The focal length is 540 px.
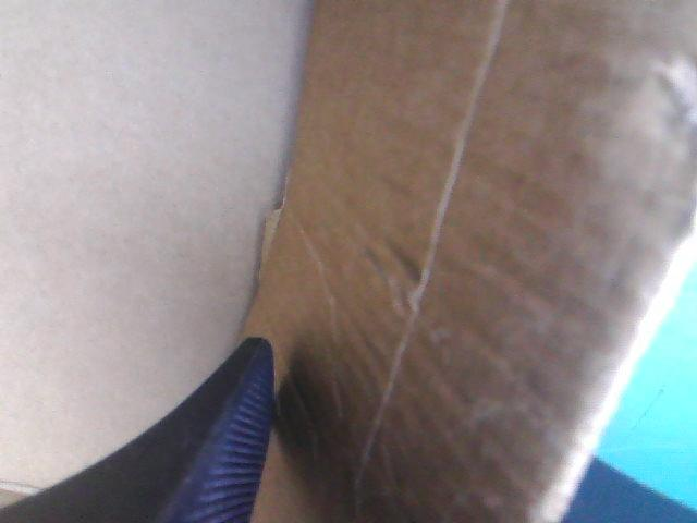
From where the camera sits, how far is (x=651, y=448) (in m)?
0.20

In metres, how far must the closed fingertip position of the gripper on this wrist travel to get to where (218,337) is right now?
0.06

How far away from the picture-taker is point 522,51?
0.08 metres

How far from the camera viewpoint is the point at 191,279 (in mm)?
164

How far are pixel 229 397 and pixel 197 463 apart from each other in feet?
0.06

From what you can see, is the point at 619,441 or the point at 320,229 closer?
the point at 320,229

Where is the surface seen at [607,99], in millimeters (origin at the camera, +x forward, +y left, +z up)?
(67, -32, 17)

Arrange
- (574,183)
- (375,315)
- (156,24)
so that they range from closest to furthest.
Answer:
1. (574,183)
2. (375,315)
3. (156,24)

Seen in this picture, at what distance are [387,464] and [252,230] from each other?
90mm

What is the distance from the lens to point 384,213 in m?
0.10

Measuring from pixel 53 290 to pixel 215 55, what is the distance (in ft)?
0.27

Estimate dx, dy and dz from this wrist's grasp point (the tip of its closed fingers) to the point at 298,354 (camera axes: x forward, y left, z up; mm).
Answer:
(0, 12, 5)

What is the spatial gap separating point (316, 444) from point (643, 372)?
0.450ft

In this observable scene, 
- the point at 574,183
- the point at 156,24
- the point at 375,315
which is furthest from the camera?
the point at 156,24

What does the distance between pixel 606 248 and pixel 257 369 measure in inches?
2.55

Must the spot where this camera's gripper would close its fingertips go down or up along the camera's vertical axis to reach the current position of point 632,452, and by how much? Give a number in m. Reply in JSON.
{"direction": "down", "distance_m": 0.047}

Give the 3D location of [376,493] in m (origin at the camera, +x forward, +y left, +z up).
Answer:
(0.092, -0.005, -0.044)

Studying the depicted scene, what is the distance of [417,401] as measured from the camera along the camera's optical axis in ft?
0.28

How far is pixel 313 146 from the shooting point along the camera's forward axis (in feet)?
0.43

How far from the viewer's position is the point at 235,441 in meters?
0.09

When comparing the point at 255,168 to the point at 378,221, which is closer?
the point at 378,221

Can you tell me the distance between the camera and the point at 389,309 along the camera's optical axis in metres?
0.09

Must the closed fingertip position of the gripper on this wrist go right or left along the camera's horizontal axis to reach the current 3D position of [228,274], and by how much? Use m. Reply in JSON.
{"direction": "left", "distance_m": 0.038}

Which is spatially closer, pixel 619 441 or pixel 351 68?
pixel 351 68

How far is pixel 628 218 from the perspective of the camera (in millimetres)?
65

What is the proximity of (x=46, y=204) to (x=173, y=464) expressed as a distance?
112 mm

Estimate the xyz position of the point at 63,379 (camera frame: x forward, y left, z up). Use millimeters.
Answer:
(165, 86, -44)
